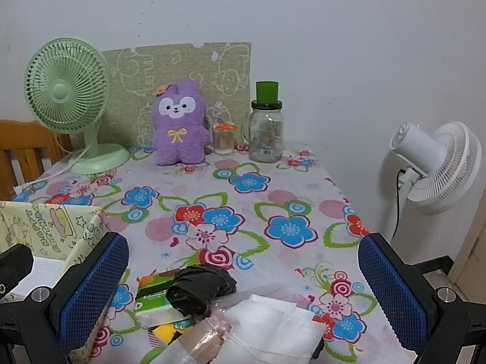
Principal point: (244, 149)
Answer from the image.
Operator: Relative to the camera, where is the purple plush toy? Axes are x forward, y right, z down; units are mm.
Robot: (636, -143, -44)
